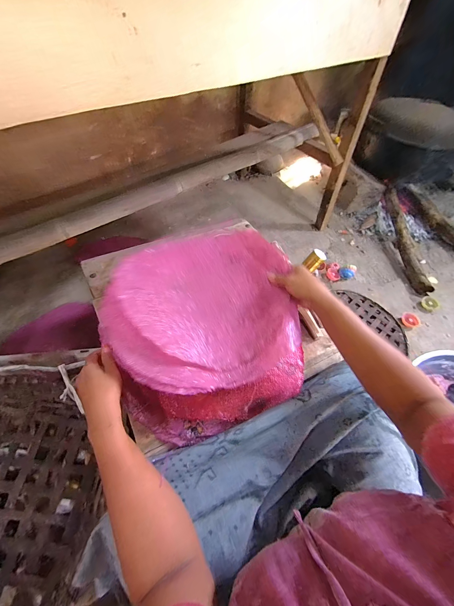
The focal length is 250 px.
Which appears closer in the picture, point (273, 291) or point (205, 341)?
point (205, 341)

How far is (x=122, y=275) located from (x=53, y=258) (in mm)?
851

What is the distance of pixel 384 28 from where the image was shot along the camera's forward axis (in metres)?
0.70

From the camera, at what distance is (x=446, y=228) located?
4.172ft

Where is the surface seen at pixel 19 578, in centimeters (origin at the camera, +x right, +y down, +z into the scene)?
(-36.3, 48.1, 43.2)

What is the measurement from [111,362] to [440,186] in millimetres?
1853

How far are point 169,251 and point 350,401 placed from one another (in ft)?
1.61

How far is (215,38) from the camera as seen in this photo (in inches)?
18.26

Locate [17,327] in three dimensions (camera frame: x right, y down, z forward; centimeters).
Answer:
(-78.5, 9.0, 92.7)

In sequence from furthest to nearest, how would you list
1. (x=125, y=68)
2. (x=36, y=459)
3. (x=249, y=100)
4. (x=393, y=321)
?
1. (x=249, y=100)
2. (x=393, y=321)
3. (x=36, y=459)
4. (x=125, y=68)

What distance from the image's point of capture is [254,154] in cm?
96.9

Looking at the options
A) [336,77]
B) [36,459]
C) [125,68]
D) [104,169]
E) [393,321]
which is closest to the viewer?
[125,68]

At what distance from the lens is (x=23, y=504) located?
48.6 cm

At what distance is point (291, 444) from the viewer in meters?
0.43

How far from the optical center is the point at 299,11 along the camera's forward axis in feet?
1.73

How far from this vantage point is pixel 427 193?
1380 millimetres

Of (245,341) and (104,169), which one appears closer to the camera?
(245,341)

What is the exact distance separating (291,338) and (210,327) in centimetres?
14.6

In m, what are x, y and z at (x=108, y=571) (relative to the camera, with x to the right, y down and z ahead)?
(-0.177, 0.401, 0.369)

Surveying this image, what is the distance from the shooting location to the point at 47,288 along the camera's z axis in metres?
1.03

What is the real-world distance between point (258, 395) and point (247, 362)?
111 millimetres

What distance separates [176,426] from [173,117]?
129.6 centimetres

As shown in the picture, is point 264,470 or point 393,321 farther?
point 393,321
